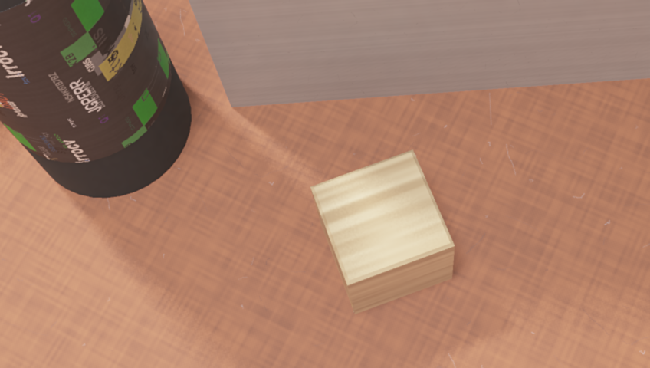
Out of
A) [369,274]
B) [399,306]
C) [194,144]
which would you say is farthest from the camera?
[194,144]

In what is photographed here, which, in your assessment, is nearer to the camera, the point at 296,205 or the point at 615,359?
the point at 615,359

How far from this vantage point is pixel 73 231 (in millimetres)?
439

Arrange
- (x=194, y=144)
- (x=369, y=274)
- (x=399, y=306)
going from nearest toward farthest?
(x=369, y=274), (x=399, y=306), (x=194, y=144)

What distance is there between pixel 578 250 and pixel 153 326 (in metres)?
0.185

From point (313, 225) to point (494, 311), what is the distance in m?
0.087

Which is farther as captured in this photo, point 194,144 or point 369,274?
point 194,144

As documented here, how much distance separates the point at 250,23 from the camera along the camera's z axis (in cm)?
39.1

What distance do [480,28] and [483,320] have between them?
121 millimetres

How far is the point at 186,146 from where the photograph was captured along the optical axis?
451 mm

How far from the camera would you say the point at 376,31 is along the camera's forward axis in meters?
0.398

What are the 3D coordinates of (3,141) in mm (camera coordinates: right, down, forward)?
(-153, -20, 461)

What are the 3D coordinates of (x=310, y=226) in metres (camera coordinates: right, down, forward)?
(-0.006, 0.019, 0.429)

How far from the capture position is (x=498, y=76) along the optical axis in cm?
43.6

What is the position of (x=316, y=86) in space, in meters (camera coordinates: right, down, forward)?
(-0.004, -0.044, 0.440)

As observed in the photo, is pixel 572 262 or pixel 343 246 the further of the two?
pixel 572 262

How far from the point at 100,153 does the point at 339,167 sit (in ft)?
0.349

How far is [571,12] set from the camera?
0.390 m

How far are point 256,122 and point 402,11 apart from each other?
0.100m

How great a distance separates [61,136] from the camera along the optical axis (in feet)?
1.262

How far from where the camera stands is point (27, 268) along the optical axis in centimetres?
43.4

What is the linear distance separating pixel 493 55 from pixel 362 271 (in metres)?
0.116

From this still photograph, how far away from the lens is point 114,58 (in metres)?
0.361
